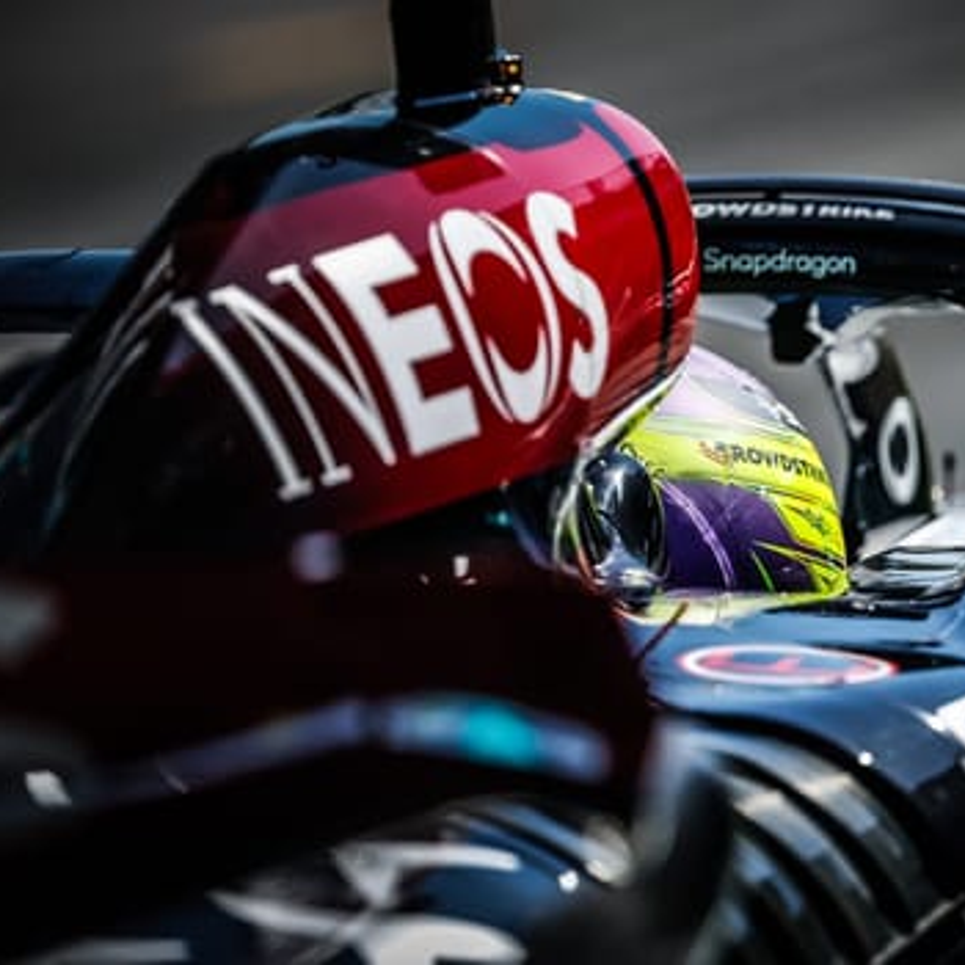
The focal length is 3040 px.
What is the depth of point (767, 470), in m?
3.432
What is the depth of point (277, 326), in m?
1.867
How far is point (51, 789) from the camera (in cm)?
141.3
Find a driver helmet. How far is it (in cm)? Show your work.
Pixel: (712, 494)
Edge pixels: (583, 486), (836, 503)
Size in pixels = √((836 - 583)² + (503 - 486)²) = 254 px
Physical size ≈ 28.0 cm
Distance = focal length × physical size / size in pixels = 3040 × 28.0 / 254 = 335.1 cm
